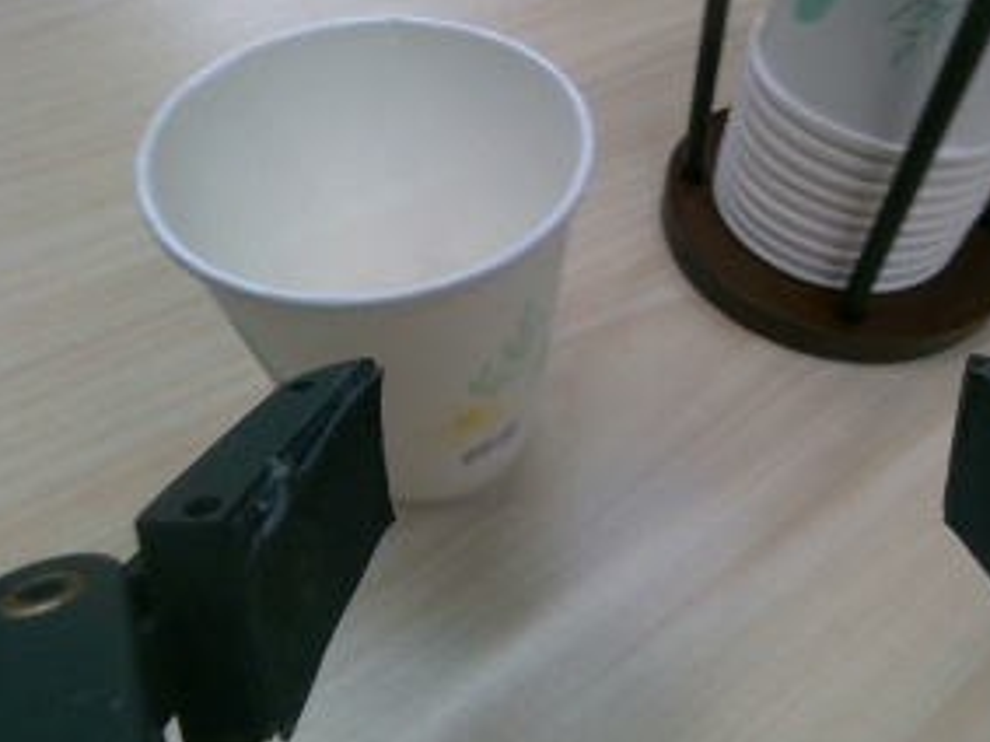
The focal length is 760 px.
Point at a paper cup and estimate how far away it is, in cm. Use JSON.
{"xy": [383, 250], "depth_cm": 17.2}
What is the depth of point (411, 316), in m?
0.110
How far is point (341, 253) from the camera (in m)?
0.166
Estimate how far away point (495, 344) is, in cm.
12.8
